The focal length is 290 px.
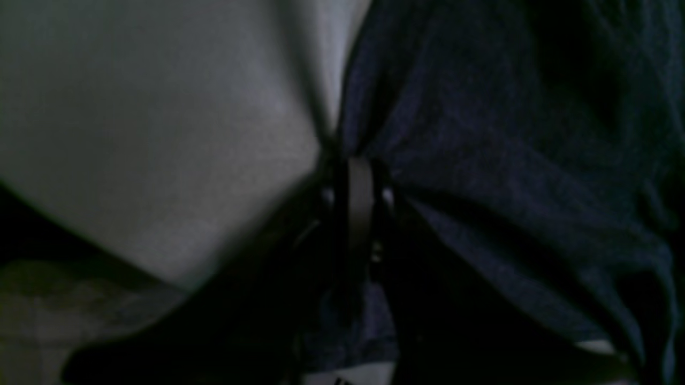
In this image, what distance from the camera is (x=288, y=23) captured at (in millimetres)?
94

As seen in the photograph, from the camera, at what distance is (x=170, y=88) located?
0.088 m

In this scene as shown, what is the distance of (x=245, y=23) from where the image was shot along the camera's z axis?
92 mm

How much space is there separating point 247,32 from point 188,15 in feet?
0.058

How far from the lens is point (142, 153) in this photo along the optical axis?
8.9 centimetres

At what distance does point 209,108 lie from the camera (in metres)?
0.091

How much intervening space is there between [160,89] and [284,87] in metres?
0.037

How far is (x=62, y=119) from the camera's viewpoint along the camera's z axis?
0.082m

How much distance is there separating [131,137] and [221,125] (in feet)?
0.085

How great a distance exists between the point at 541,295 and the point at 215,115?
0.166 m

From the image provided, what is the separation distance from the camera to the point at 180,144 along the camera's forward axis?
3.58 inches

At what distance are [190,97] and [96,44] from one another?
30 millimetres

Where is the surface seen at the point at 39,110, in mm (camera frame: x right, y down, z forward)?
(-88, -24, 81)

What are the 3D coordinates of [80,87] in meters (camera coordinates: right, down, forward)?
(-0.077, -0.031, 0.082)

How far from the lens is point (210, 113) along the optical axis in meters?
0.091

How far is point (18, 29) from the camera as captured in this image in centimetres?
8.0

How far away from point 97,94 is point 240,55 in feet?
0.139

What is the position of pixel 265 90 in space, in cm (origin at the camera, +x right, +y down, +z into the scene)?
(-2.7, -3.4, 9.5)
